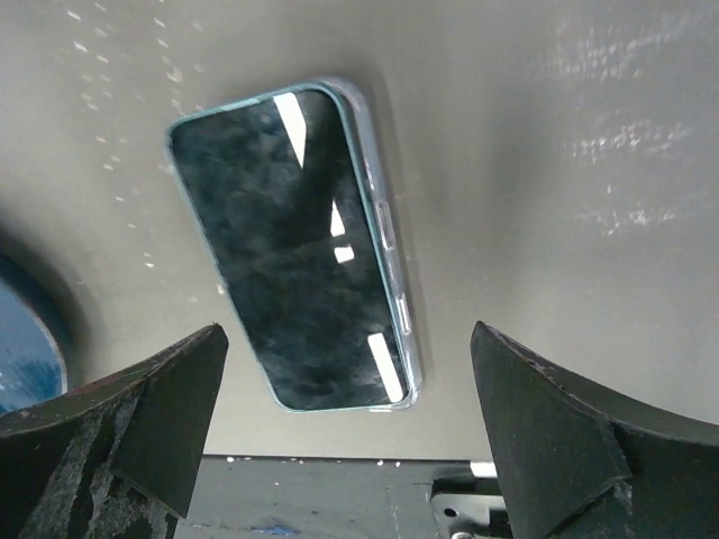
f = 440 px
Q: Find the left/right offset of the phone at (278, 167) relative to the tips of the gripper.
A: Left by 26 millimetres.
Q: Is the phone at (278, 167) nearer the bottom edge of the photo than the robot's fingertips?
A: No.
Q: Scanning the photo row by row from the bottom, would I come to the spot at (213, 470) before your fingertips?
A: Yes.
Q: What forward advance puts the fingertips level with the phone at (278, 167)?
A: Roughly 55 millimetres.
